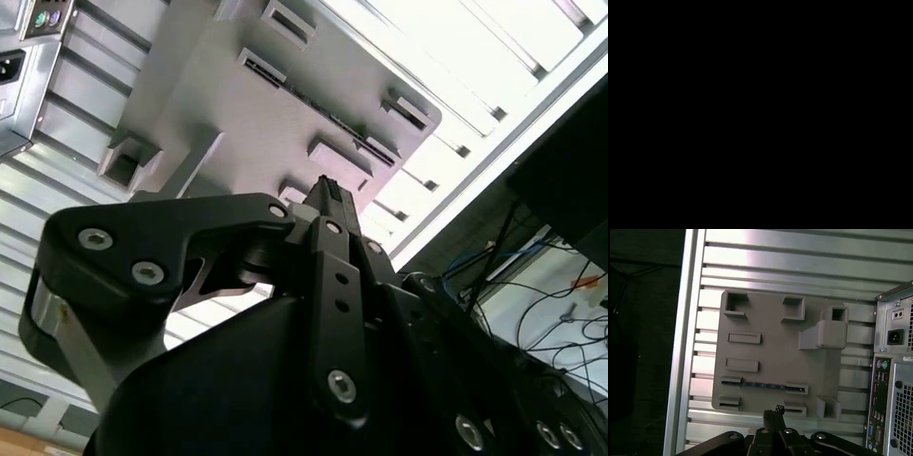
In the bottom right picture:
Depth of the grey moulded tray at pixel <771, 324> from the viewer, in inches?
approximately 12.9 in
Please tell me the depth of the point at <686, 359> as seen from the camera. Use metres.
approximately 0.333 m
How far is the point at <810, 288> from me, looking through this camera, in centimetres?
approximately 33.6 cm
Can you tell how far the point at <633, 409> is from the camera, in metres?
approximately 1.134 m
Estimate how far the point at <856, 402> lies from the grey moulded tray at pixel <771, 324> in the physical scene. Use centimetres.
approximately 20.6 cm
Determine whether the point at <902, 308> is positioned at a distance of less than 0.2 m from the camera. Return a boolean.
false
